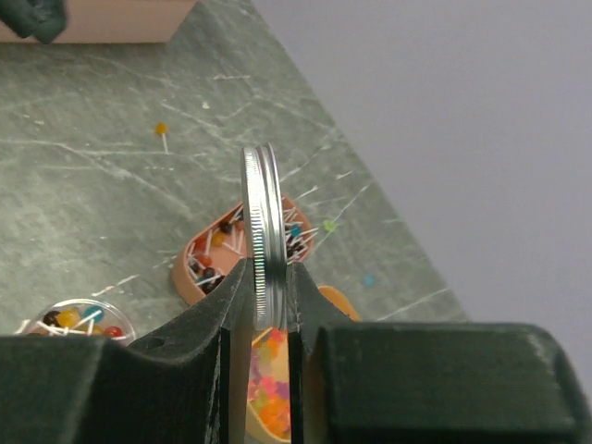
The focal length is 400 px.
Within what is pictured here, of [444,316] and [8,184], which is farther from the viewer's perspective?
[444,316]

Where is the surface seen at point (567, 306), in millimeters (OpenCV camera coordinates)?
(427, 133, 634)

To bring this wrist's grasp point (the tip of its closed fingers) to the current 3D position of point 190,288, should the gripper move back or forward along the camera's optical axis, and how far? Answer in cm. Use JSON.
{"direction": "forward", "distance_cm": 24.6}

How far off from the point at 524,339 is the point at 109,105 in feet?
1.725

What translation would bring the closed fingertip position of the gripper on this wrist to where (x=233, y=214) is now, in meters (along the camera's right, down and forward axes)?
(-0.066, -0.027, 0.326)

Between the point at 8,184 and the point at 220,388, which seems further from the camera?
the point at 8,184

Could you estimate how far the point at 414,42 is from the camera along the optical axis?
0.643 meters

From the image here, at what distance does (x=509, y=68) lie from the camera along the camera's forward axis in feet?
1.896

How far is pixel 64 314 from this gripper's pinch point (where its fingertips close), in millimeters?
232

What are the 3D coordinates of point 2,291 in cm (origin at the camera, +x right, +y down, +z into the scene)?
(-24.5, 5.8, 32.7)

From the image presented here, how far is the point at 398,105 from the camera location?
2.276 feet

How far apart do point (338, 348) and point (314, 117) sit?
0.727 metres

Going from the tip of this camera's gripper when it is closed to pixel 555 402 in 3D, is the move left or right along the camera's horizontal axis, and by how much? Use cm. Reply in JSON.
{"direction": "right", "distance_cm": 2.9}

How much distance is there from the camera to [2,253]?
33.9 cm

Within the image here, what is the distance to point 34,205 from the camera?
1.225 ft

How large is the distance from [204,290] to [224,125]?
267 mm

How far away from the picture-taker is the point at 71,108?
44.3 cm

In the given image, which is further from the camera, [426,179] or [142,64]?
[426,179]

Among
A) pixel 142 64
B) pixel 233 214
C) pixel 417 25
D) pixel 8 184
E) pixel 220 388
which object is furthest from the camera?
pixel 417 25

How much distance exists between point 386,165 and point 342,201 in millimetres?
137

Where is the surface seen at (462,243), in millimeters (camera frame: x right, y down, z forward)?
(291, 38, 705)

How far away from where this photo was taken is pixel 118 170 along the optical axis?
44.3cm

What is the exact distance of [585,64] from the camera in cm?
52.3

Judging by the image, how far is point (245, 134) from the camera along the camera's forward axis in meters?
0.599

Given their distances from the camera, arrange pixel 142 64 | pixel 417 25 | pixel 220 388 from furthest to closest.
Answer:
pixel 417 25 → pixel 142 64 → pixel 220 388

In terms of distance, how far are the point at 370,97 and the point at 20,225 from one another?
57.2 cm

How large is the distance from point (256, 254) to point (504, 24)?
0.595 metres
